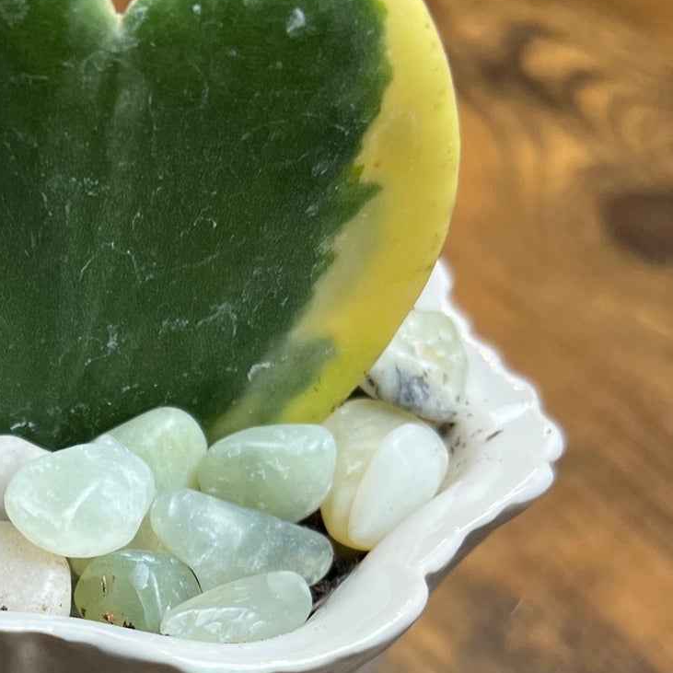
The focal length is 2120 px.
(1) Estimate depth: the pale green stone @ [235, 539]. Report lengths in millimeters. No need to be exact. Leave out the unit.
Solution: 207
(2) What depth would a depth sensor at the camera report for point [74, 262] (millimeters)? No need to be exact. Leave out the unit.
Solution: 209
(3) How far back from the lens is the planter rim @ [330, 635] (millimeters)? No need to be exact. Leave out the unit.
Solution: 189
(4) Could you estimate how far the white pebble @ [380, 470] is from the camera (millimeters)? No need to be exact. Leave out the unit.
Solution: 206
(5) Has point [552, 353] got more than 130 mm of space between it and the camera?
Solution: yes
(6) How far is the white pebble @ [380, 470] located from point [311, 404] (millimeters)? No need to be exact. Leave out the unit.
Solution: 16
